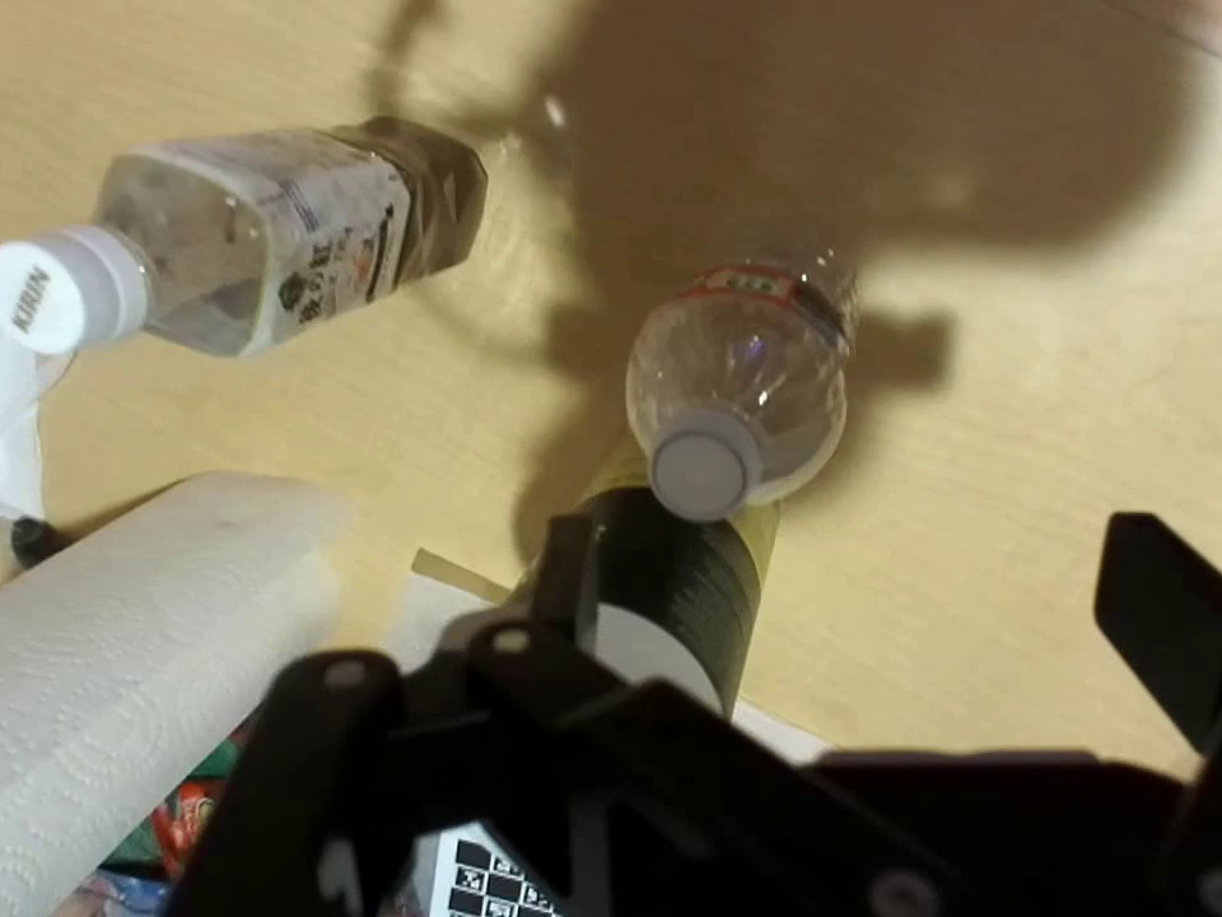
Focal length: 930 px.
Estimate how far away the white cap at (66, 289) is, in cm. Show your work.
Physical size ≈ 2.9 cm
Edges: (52, 232), (80, 346)
Size in the image = sqrt((80 - 52)^2 + (346 - 232)^2) = 117 px
Depth = focal length * physical size / size in the image = 930 * 2.9 / 117 = 23.1 cm
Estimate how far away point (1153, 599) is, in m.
0.143
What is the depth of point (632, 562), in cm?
29.7
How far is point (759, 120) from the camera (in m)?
0.389
